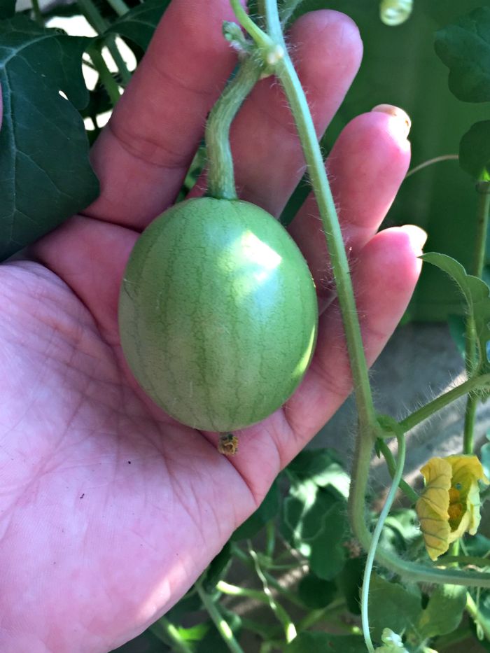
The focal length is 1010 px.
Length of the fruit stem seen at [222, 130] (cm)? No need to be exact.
3 centimeters.
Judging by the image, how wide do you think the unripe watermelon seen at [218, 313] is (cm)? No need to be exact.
4 centimeters.
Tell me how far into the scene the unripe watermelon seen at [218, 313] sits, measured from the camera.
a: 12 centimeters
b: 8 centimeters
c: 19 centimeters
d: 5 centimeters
c
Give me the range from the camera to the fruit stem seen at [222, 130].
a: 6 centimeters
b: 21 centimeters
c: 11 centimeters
b
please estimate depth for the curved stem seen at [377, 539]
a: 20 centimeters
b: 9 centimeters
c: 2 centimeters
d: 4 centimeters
a
